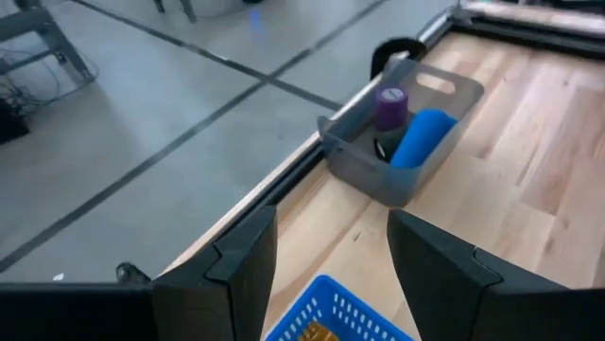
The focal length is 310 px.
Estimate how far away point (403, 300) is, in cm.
30.4
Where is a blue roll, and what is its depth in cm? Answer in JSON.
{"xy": [423, 139], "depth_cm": 35.9}
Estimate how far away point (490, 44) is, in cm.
60.4
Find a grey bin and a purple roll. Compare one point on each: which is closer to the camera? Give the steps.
Grey bin: pixel (402, 142), depth ≈ 37.6 cm
Purple roll: pixel (391, 107), depth ≈ 43.2 cm
Comparison: 37.6 < 43.2
Closer to the camera: grey bin
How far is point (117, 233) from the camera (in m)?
1.459
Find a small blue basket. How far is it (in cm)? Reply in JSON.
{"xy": [341, 317], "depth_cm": 28.7}
